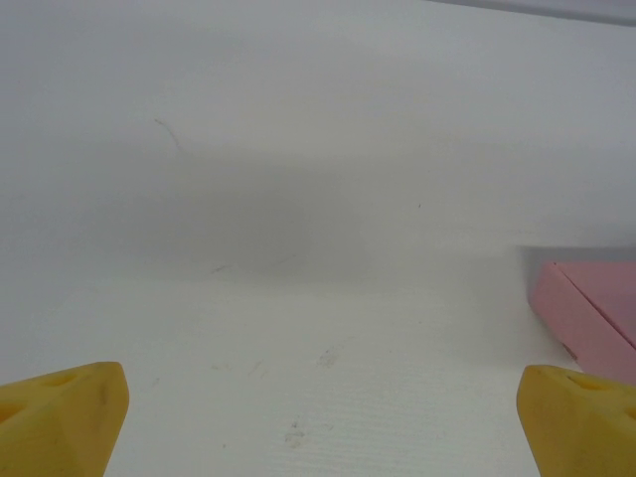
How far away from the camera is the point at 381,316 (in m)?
0.283

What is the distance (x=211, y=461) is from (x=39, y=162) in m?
0.260

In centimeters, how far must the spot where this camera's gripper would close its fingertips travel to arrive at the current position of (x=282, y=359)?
18.1

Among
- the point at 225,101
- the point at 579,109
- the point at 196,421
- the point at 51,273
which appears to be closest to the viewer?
the point at 196,421

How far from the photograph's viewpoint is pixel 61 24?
36.2 centimetres

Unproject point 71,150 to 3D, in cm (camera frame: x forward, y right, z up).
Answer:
(31.2, -19.7, 7.1)

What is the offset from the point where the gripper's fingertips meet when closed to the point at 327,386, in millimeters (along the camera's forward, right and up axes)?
(169, 7, -65)

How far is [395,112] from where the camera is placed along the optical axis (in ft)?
1.174

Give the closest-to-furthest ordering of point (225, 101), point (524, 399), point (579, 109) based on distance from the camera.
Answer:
point (524, 399) < point (225, 101) < point (579, 109)

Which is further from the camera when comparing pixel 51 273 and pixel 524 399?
pixel 51 273

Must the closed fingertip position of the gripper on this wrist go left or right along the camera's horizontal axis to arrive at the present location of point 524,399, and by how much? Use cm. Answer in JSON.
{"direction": "right", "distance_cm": 4.7}

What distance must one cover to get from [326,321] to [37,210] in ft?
0.760

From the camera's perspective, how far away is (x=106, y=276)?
276 millimetres

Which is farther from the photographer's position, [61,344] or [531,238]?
[531,238]

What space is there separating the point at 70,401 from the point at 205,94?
1.044ft

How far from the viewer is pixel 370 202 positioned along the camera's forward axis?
1.048 feet

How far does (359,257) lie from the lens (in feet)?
0.983

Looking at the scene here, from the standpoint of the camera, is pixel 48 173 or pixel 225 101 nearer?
pixel 48 173

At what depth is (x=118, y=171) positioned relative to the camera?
309 mm

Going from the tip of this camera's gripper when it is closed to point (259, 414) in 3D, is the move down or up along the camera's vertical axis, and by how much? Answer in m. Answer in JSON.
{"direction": "down", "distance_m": 0.080}

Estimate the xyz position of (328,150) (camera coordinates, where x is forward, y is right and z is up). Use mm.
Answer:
(335, 12, 75)

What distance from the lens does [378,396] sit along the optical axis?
26.2 cm

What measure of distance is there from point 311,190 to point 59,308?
0.201m

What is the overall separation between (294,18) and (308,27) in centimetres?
1.8

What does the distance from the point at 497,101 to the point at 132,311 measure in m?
0.369

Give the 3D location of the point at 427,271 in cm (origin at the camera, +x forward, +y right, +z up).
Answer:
(30.0, 8.7, -2.6)

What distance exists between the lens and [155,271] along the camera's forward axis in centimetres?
28.1
